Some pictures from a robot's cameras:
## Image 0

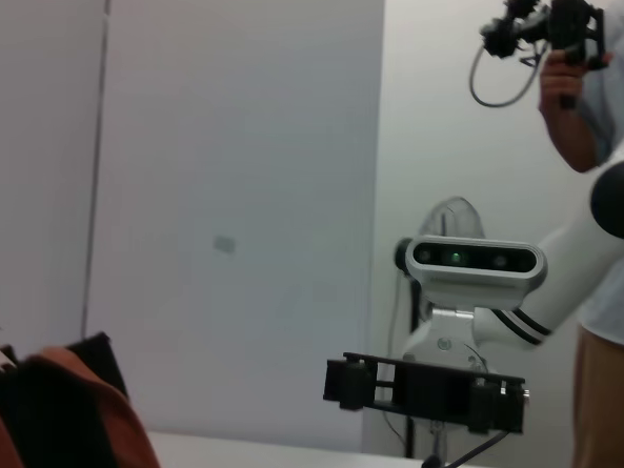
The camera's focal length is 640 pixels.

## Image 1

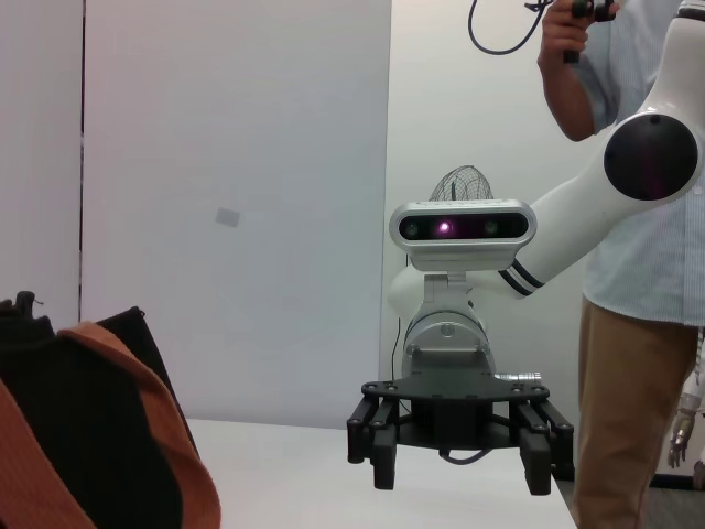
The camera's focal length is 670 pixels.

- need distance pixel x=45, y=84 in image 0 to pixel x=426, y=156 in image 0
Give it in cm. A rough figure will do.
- From pixel x=45, y=84 in image 0 to pixel x=426, y=156 in image 0 it is 181 centimetres.
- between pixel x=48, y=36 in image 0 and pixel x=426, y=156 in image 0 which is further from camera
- In terms of distance to the camera, between pixel x=48, y=36 in image 0 and pixel x=426, y=156 in image 0 the larger belongs to pixel x=426, y=156 in image 0.
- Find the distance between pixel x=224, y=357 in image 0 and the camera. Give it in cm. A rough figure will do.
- Seen from the camera, pixel x=224, y=357 in image 0 lies at a depth of 89 centimetres.
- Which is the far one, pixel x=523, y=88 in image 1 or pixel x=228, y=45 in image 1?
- Between pixel x=523, y=88 in image 1 and pixel x=228, y=45 in image 1, the more distant from the lens is pixel x=523, y=88 in image 1.
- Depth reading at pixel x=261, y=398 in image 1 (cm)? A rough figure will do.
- Pixel x=261, y=398 in image 1 appears at a camera distance of 89 centimetres.
